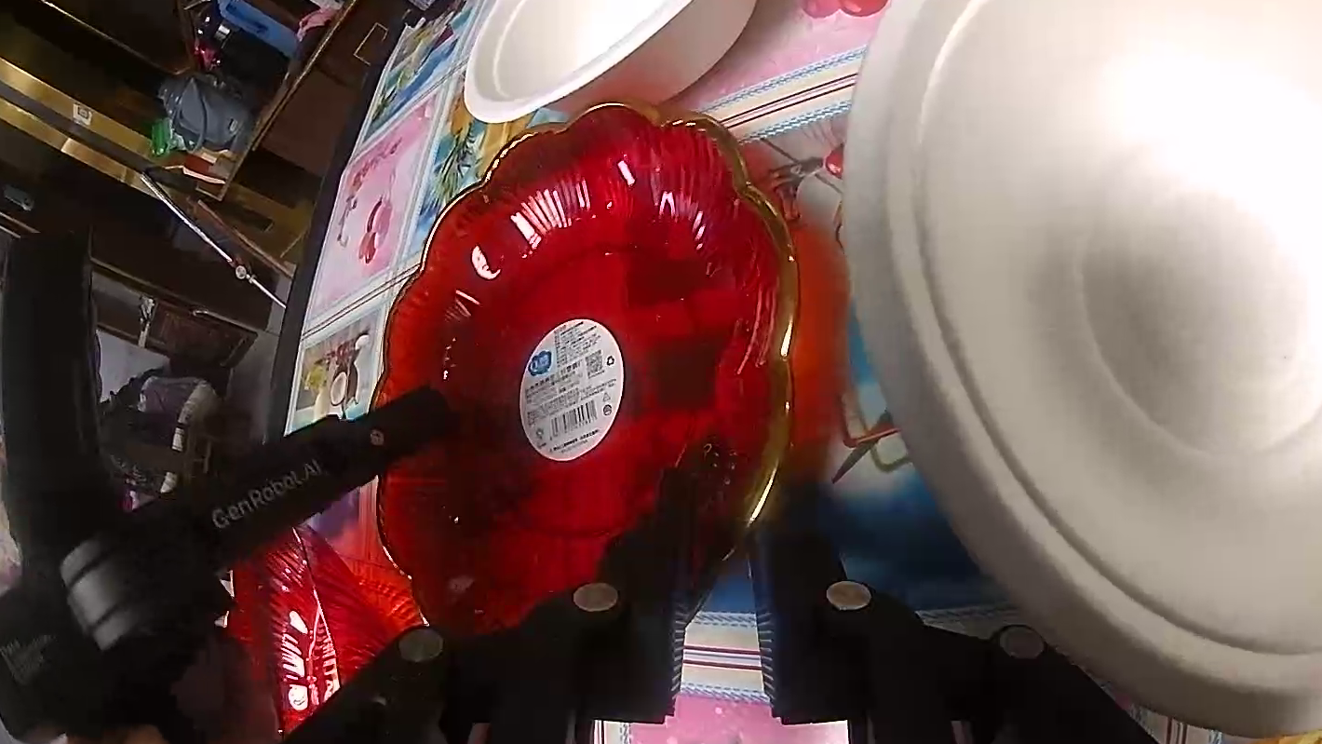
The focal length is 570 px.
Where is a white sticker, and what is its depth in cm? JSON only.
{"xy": [576, 371], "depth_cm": 16.7}
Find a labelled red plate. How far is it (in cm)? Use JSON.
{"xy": [597, 307], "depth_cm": 16.9}
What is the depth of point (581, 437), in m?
0.159
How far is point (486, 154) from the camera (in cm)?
24.3
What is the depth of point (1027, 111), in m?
0.089
